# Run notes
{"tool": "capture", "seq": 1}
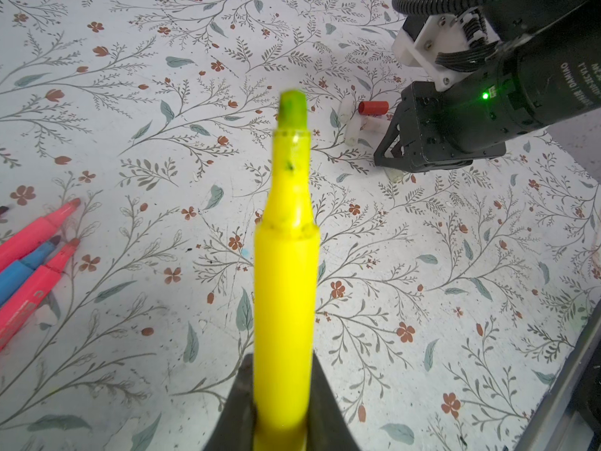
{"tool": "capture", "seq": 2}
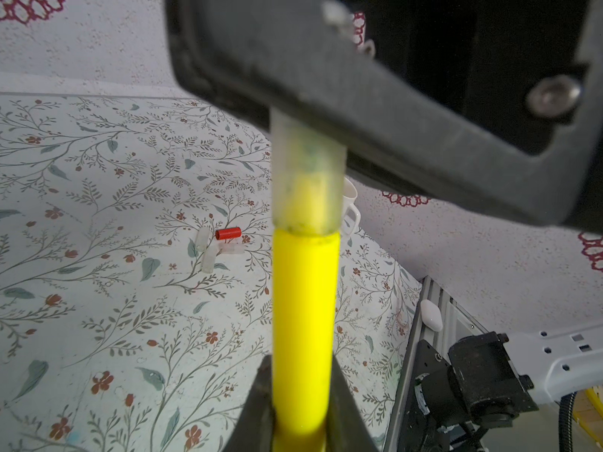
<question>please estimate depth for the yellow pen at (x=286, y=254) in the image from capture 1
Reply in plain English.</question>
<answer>The camera sees the yellow pen at (x=286, y=254) in the image from capture 1 at a depth of 2.1 in.</answer>
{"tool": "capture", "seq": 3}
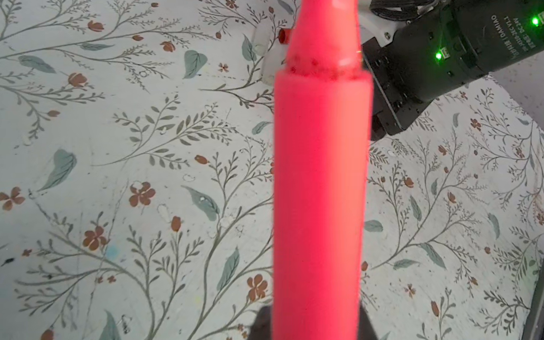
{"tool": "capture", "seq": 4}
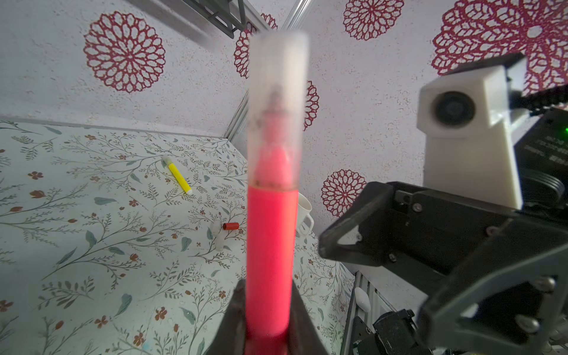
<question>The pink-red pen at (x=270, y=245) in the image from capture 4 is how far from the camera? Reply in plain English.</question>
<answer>The distance between the camera and the pink-red pen at (x=270, y=245) in the image from capture 4 comes out to 2.3 in.</answer>
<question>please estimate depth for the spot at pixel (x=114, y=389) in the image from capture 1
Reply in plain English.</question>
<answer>The image puts the spot at pixel (x=114, y=389) in the image from capture 1 at a depth of 6.5 in.</answer>
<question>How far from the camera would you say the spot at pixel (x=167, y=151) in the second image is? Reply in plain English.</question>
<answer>Relative to the camera, the spot at pixel (x=167, y=151) in the second image sits at a depth of 18.6 in.</answer>
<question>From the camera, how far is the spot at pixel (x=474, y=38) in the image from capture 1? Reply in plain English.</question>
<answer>The distance from the camera to the spot at pixel (x=474, y=38) in the image from capture 1 is 8.7 in.</answer>
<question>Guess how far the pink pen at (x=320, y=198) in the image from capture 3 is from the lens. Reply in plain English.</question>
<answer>The estimated depth of the pink pen at (x=320, y=198) in the image from capture 3 from the camera is 2.3 in.</answer>
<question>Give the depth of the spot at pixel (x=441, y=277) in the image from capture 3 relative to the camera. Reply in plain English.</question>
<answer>The distance between the camera and the spot at pixel (x=441, y=277) in the image from capture 3 comes out to 13.2 in.</answer>
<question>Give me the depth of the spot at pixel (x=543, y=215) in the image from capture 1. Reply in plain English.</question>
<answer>The image puts the spot at pixel (x=543, y=215) in the image from capture 1 at a depth of 14.9 in.</answer>
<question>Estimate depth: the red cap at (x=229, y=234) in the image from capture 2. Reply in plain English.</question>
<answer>From where the picture was taken, the red cap at (x=229, y=234) in the image from capture 2 is about 15.9 in away.</answer>
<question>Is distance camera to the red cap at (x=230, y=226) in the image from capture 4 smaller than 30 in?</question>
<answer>yes</answer>
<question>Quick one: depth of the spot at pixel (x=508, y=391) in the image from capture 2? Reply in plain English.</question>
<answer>The z-distance from the camera to the spot at pixel (x=508, y=391) in the image from capture 2 is 11.1 in.</answer>
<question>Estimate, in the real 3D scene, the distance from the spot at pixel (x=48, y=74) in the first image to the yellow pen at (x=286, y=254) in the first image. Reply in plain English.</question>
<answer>Measured point to point, the spot at pixel (x=48, y=74) in the first image and the yellow pen at (x=286, y=254) in the first image are 13.7 in apart.</answer>
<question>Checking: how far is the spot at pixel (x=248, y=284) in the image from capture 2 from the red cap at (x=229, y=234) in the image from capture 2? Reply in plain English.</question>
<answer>The actual distance between the spot at pixel (x=248, y=284) in the image from capture 2 and the red cap at (x=229, y=234) in the image from capture 2 is close to 3.2 in.</answer>
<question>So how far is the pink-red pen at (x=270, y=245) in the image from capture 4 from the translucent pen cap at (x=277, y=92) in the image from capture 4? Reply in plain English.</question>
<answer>The translucent pen cap at (x=277, y=92) in the image from capture 4 lies at a distance from the pink-red pen at (x=270, y=245) in the image from capture 4 of about 1.6 in.</answer>
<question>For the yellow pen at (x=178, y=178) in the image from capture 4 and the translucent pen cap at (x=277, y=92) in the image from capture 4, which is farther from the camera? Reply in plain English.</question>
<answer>Of the two, the yellow pen at (x=178, y=178) in the image from capture 4 and the translucent pen cap at (x=277, y=92) in the image from capture 4, the farther is the yellow pen.</answer>
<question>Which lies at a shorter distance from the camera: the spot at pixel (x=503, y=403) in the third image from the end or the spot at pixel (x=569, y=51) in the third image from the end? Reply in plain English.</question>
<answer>The spot at pixel (x=503, y=403) in the third image from the end and the spot at pixel (x=569, y=51) in the third image from the end differ in depth, and the closer of them is the spot at pixel (x=569, y=51) in the third image from the end.</answer>
